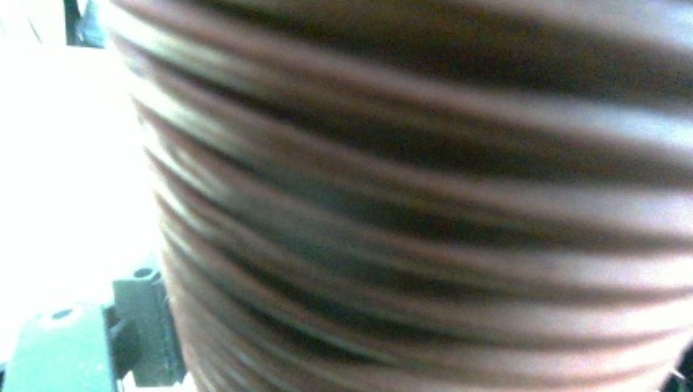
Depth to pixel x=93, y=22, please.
0.968 m
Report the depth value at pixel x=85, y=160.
0.303 m
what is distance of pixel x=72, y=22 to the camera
0.931 m
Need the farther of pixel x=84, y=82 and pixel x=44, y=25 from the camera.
pixel x=44, y=25
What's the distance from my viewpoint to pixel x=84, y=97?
0.359 m
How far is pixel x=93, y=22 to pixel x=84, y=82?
0.806 m
